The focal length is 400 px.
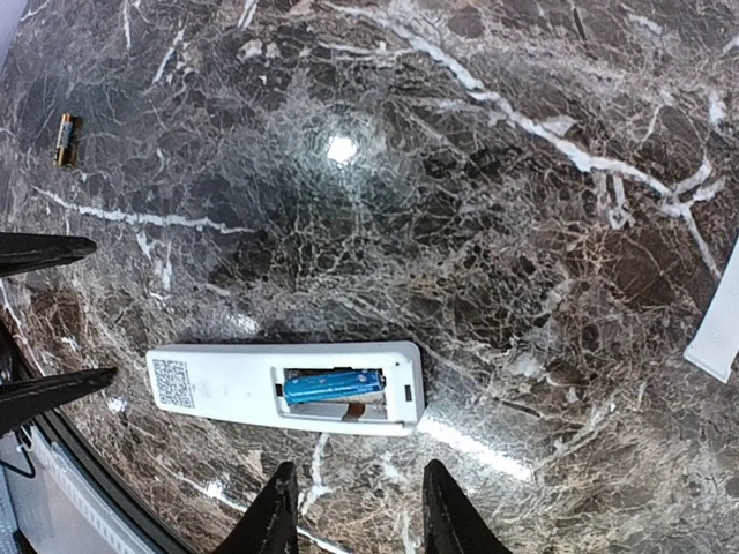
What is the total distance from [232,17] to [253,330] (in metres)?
0.175

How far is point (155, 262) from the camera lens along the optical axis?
0.705 feet

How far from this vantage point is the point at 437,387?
160 mm

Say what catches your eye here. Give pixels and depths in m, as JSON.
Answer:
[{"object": "loose battery", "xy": [65, 137], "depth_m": 0.245}]

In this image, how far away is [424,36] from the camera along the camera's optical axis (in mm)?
149

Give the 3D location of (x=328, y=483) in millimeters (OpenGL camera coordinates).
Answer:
(-16, -105, -183)

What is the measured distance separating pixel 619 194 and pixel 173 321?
23.2cm

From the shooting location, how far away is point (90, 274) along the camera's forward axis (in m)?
0.244

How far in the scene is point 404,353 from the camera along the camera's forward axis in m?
0.147

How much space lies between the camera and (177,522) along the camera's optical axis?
0.237 meters

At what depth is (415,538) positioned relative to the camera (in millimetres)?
169

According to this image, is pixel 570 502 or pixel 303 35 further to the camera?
pixel 303 35

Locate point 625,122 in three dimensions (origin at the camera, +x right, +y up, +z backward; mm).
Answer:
(105, 61, -123)

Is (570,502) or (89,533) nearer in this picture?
(570,502)

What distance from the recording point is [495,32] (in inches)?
5.43

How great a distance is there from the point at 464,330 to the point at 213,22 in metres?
0.217

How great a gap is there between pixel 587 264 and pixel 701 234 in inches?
2.09

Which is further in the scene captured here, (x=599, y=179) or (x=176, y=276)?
(x=176, y=276)
